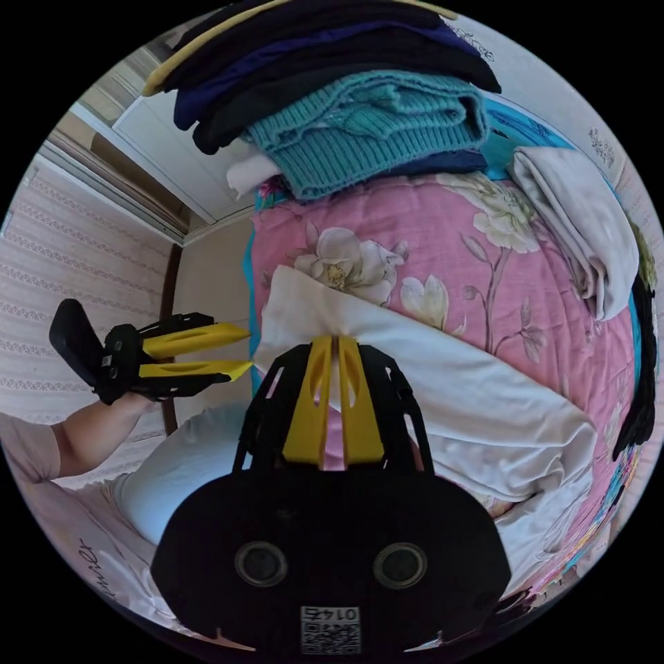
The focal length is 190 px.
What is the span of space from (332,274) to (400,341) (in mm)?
103

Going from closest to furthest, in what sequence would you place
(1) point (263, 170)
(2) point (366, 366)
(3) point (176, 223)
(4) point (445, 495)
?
1. (4) point (445, 495)
2. (2) point (366, 366)
3. (1) point (263, 170)
4. (3) point (176, 223)

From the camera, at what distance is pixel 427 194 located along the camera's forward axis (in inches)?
7.59

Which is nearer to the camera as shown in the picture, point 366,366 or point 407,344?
point 366,366

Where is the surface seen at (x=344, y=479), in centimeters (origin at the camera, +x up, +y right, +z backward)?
(-3.9, 0.3, -4.6)

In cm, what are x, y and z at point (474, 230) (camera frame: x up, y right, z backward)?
(13.3, 17.2, -17.8)

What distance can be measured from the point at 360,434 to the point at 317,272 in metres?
0.19

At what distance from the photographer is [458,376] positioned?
0.559 ft

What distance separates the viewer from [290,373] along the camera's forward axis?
0.09 metres

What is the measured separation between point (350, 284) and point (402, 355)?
3.61 inches

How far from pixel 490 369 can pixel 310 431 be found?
19.8 centimetres

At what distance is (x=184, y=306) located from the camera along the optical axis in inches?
44.82

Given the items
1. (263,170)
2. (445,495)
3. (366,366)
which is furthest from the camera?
(263,170)

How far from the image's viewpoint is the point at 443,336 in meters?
0.17

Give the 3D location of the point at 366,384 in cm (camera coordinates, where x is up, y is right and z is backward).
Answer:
(-2.0, 1.5, -8.5)

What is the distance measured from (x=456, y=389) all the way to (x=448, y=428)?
1.66 inches

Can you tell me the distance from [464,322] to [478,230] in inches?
4.87

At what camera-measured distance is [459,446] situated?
0.544ft

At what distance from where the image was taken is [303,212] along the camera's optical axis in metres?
0.23

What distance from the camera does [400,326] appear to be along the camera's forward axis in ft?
0.58

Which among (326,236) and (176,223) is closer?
(326,236)

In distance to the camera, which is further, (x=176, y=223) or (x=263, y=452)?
(x=176, y=223)

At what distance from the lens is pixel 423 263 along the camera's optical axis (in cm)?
18.7
